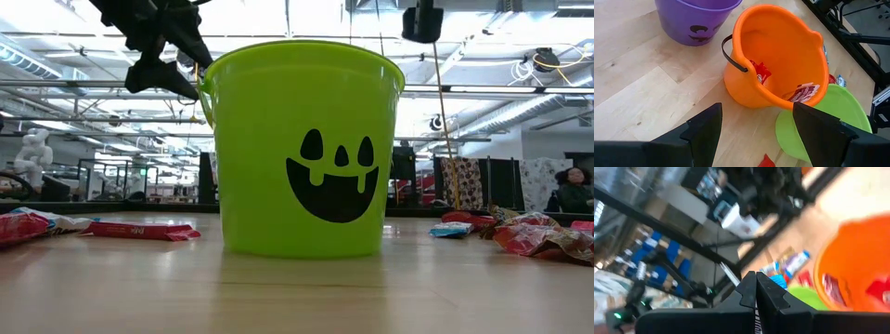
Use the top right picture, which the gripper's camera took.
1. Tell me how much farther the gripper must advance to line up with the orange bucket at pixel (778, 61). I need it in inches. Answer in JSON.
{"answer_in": 8.6}
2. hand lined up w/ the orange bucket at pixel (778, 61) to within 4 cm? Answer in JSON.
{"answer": false}
